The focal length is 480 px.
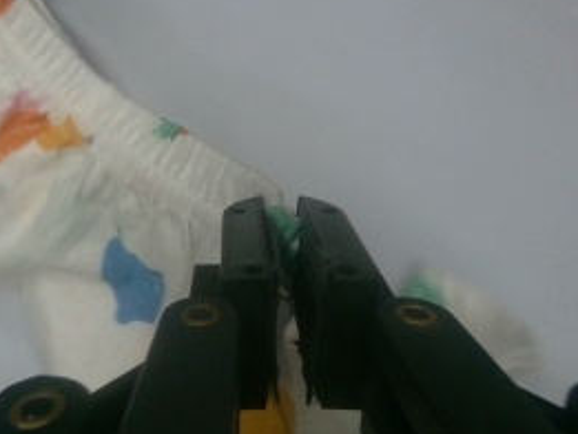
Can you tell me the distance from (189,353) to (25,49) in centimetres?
13.0

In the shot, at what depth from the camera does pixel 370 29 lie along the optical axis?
217 millimetres

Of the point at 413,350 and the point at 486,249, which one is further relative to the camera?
the point at 486,249

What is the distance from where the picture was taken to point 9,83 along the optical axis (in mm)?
145

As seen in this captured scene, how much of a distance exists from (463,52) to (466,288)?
106mm

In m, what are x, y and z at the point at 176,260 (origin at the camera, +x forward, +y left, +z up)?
(0.131, 0.031, -0.012)

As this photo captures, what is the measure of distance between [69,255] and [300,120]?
0.104m

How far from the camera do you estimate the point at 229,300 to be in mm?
76

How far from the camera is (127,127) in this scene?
138mm

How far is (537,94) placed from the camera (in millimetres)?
210

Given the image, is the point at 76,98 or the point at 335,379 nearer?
the point at 335,379

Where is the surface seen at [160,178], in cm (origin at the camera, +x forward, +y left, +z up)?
(13.1, 3.6, 1.1)

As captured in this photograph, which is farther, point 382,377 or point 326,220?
point 326,220

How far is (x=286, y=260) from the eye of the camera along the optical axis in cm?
9.7

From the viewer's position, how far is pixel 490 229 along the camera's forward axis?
182 mm

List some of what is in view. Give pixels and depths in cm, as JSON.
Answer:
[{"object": "cloth", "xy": [96, 158], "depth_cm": 13.8}]

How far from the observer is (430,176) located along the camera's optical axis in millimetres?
190

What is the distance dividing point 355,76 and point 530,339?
4.65 inches
